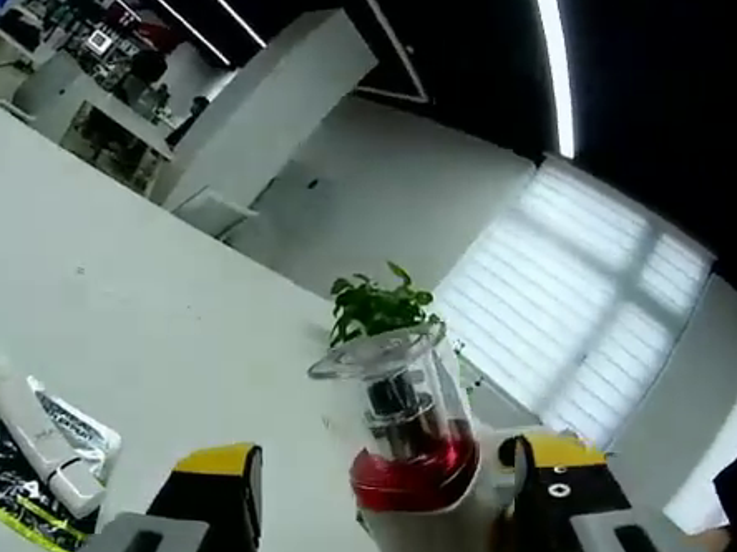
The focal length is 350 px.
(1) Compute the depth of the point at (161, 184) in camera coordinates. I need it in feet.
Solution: 8.6 ft
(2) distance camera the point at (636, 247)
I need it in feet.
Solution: 6.7 ft
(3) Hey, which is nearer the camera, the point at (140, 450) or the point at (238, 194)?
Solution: The point at (140, 450)
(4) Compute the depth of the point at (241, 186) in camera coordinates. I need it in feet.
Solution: 9.8 ft
